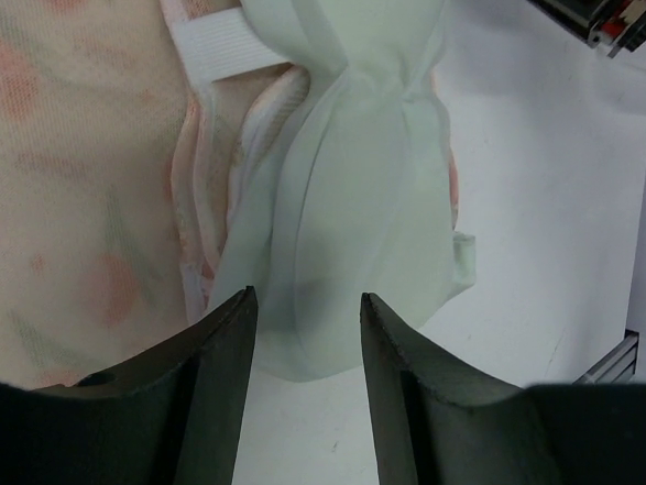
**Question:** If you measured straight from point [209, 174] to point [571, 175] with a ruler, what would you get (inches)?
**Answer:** Roughly 15.1 in.

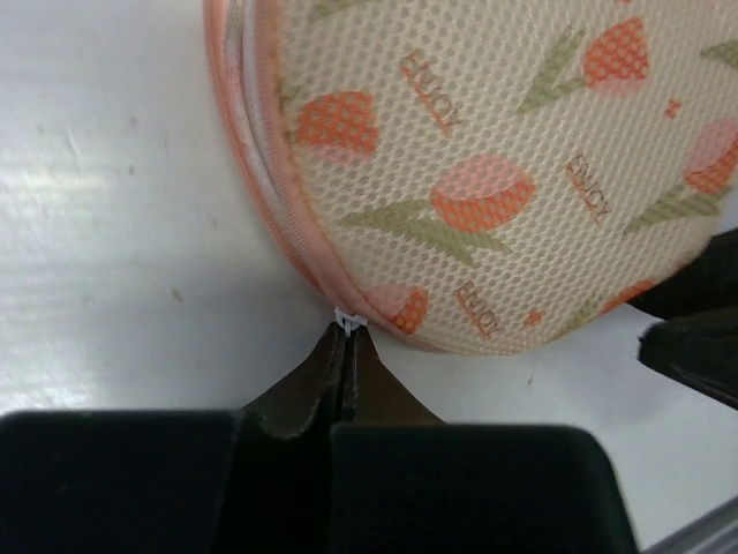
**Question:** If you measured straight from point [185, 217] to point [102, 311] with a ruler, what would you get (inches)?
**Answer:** Roughly 1.4 in.

